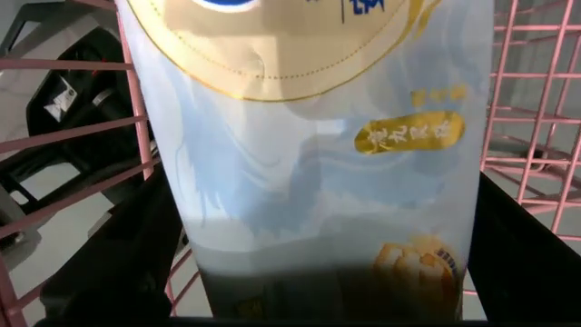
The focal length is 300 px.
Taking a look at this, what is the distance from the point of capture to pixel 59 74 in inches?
25.05

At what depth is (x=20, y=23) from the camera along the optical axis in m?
0.596

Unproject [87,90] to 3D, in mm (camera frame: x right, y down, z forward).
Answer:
(-436, -162, 645)

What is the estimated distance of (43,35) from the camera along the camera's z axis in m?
0.586

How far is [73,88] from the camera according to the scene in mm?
657

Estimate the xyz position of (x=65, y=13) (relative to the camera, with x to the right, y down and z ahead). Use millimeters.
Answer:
(-414, -283, 553)

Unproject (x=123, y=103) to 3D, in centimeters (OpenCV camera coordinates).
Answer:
(-34.8, -13.0, 62.6)

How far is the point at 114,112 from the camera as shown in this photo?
0.629 metres

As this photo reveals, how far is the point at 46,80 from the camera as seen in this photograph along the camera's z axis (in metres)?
0.626

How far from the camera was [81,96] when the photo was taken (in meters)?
0.656

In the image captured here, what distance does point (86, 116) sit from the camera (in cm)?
65.6

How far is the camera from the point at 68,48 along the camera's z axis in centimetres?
58.5

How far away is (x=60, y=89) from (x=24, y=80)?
0.059 m
